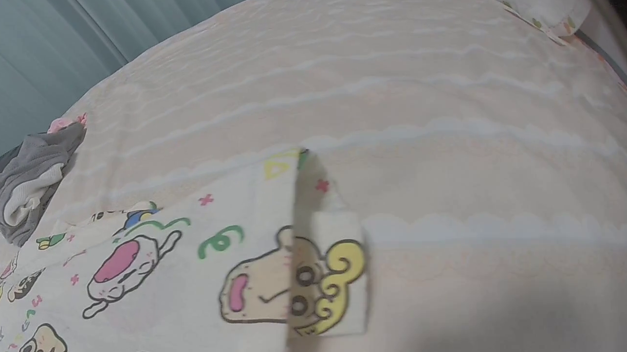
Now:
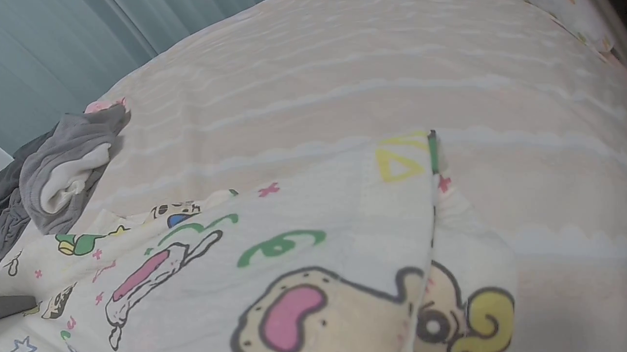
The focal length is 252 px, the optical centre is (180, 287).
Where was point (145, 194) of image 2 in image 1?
[81, 209]
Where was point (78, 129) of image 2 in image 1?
[37, 150]
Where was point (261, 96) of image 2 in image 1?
[168, 125]
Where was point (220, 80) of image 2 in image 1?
[151, 104]
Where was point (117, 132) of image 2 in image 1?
[73, 150]
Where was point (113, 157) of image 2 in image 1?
[65, 174]
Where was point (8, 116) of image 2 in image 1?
out of view
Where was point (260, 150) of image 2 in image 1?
[147, 176]
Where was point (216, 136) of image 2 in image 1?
[127, 163]
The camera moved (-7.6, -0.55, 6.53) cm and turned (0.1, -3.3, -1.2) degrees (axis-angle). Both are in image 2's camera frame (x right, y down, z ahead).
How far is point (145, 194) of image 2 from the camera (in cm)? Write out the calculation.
Same point in image 1: (81, 209)
Lens distortion: too large to triangulate
Depth by eye ≈ 23.5 cm
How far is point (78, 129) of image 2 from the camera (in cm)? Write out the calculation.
Same point in image 1: (37, 150)
Lens distortion: too large to triangulate
Depth by eye ≈ 34.4 cm
